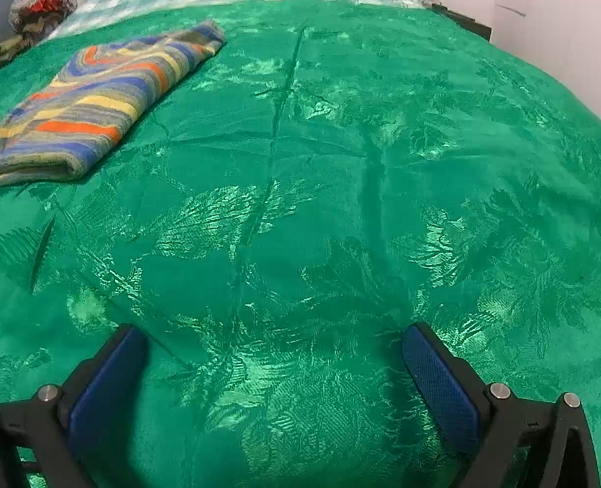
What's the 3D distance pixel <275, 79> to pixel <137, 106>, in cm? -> Estimated: 10.9 centimeters.
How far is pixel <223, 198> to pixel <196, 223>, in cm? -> Straight line: 1.7 centimeters.
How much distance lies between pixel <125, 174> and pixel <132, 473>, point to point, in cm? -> 14.6 centimeters
